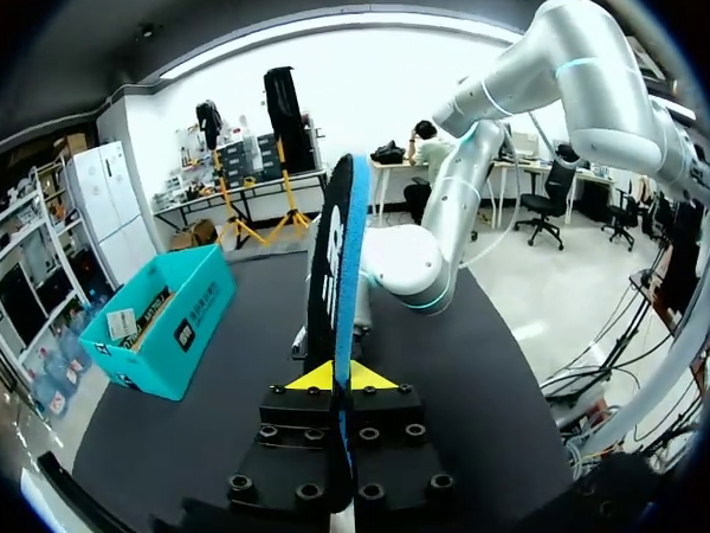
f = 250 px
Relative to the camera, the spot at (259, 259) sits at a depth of 0.8 meters.
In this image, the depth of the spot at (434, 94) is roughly 2.3 meters.
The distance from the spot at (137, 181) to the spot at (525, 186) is 5.2 meters.
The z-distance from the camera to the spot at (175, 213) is 2.8 meters.
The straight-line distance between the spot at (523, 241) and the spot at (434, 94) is 2.0 meters.
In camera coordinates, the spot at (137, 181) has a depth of 2.2 meters.
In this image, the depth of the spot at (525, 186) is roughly 2.8 meters.
